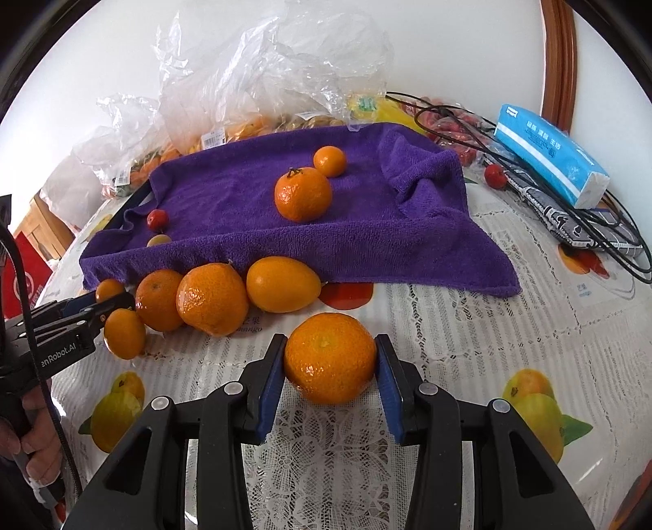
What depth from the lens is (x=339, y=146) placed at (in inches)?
10.66

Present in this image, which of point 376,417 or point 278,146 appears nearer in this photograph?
point 376,417

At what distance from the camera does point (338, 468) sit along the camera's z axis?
0.087 meters

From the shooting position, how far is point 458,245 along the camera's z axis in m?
0.131

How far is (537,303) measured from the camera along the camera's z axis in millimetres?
124

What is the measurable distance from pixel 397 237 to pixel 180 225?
209 millimetres

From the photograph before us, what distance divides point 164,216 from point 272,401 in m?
0.224

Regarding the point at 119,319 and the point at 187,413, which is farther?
the point at 119,319

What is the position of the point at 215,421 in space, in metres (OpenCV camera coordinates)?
(-0.034, 0.042, 0.059)

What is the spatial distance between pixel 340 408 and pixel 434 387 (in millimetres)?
50

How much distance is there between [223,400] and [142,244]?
0.227m

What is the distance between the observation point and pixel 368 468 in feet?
0.283

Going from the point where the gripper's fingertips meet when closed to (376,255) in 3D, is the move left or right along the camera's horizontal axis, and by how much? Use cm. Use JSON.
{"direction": "right", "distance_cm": 2.4}

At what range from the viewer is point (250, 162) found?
0.286 m

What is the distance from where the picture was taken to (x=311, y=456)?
0.303ft

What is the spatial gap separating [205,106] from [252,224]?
247 mm

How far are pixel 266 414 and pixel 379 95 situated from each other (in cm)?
36.4

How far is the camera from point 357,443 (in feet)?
0.312

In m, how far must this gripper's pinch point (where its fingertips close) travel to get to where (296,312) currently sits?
0.031

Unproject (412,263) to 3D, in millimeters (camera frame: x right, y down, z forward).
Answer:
(47, -8, 139)

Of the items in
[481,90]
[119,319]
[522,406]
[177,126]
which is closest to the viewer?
[522,406]

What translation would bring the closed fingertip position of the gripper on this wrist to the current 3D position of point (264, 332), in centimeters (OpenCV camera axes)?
(-3.9, -0.5, 0.9)

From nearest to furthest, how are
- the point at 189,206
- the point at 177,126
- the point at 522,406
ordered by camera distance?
the point at 522,406 < the point at 189,206 < the point at 177,126

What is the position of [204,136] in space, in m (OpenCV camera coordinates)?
(-0.208, -0.232, 0.327)

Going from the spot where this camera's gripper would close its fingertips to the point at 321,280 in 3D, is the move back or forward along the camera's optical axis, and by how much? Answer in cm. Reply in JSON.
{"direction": "forward", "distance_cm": 2.1}

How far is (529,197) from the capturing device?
182 mm

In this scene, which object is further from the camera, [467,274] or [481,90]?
[481,90]
